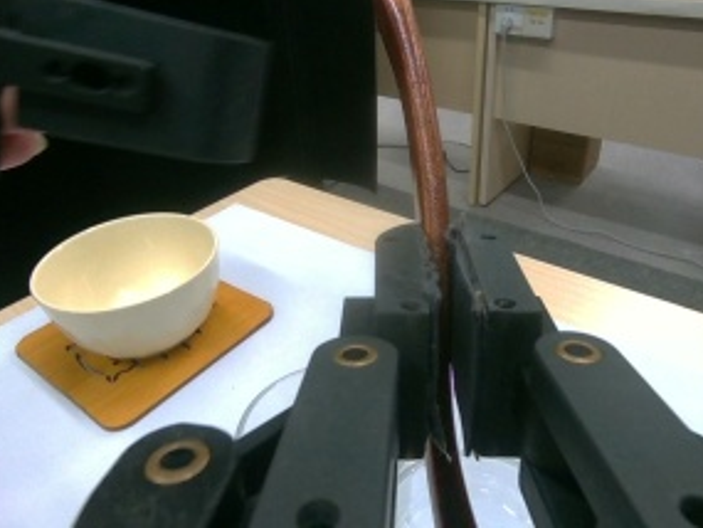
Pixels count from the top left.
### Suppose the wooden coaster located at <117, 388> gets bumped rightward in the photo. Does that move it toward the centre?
Yes.

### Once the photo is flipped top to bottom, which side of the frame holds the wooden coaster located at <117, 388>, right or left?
Left.

